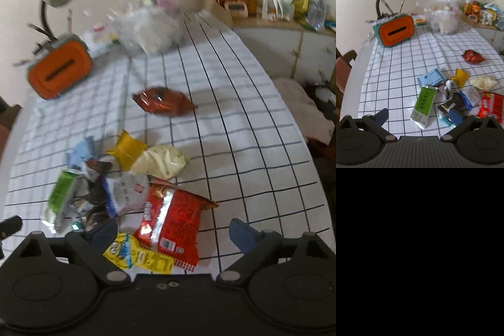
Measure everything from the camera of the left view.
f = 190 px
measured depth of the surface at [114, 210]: 26.0 cm.
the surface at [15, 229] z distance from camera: 15.3 cm.
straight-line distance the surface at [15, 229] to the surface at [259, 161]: 33.9 cm.
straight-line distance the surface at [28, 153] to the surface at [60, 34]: 64.0 cm.
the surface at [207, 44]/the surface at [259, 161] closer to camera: The surface at [259, 161].
